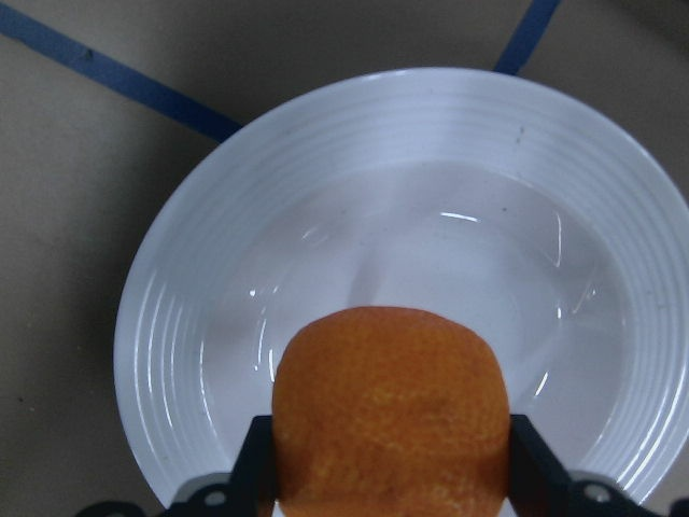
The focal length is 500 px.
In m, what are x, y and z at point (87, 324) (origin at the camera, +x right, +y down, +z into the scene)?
(-0.107, 0.026, 0.205)

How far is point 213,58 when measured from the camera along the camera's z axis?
17.9cm

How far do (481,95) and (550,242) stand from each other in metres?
0.063

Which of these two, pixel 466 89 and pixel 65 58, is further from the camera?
pixel 65 58

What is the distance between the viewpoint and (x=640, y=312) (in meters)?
0.185

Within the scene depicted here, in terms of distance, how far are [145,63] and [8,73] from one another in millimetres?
49

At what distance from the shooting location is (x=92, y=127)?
0.184 m

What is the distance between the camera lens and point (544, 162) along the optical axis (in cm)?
16.6

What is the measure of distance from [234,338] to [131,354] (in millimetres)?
36

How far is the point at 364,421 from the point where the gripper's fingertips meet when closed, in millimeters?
36

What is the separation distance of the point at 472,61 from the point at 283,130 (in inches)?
3.11

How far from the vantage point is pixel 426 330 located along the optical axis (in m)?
0.146

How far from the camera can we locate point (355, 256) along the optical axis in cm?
19.2

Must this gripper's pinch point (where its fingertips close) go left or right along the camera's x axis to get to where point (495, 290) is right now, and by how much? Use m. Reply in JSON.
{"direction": "right", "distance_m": 0.047}

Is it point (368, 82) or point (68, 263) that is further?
point (68, 263)

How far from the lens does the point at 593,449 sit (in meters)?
0.206

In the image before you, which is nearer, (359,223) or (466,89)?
(466,89)

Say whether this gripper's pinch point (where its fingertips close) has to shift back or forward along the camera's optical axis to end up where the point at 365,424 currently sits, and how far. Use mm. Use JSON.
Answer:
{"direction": "back", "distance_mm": 32}

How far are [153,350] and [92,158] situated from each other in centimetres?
7.6

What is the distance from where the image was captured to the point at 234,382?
0.638ft

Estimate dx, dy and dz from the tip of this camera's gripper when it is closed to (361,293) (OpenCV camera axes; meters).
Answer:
(-0.007, -0.044, 0.038)

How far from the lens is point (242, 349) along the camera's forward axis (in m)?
0.193

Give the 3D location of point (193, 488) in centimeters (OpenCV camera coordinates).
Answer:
(-3.4, 5.1, 11.1)

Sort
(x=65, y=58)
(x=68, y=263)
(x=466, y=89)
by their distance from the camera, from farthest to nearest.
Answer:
(x=68, y=263) > (x=65, y=58) > (x=466, y=89)

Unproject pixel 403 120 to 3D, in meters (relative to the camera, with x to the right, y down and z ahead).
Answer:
(0.018, -0.044, 0.158)

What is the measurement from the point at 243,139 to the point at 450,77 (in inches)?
2.60

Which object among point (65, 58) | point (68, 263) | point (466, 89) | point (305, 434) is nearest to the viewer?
point (305, 434)
